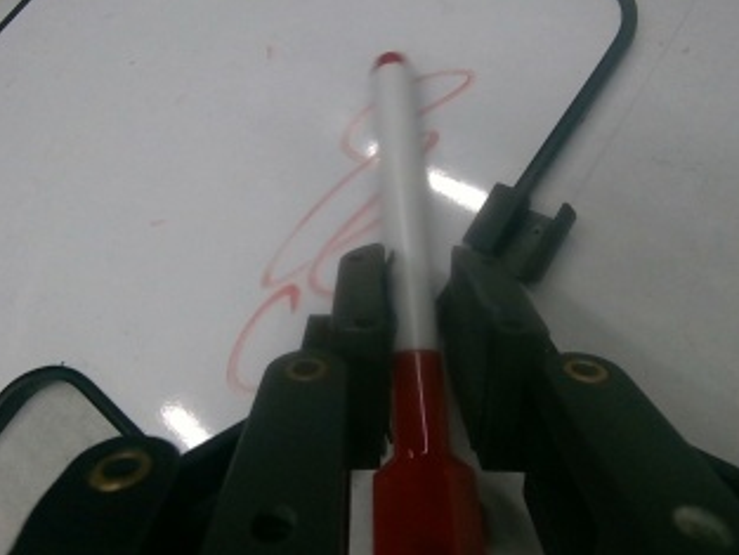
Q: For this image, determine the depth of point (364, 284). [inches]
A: The estimated depth of point (364, 284) from the camera is 3.4 inches.
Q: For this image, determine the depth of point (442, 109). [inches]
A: The estimated depth of point (442, 109) from the camera is 5.1 inches.
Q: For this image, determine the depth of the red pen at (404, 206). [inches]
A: The estimated depth of the red pen at (404, 206) from the camera is 4.3 inches.
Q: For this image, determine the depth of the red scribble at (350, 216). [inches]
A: The estimated depth of the red scribble at (350, 216) from the camera is 5.0 inches.
